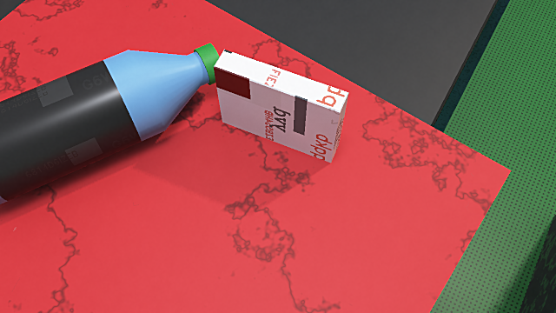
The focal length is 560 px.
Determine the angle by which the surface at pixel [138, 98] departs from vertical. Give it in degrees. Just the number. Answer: 49
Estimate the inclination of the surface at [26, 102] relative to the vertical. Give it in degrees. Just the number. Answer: 77
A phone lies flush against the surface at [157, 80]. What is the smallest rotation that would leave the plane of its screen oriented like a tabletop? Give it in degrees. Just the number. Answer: 39
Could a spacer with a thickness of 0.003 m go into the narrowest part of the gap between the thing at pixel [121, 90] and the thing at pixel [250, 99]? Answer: Yes
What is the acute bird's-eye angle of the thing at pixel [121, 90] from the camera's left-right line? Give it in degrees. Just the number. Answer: 29
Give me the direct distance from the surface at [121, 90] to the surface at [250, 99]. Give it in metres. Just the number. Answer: 0.091
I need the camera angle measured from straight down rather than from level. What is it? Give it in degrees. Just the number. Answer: 28
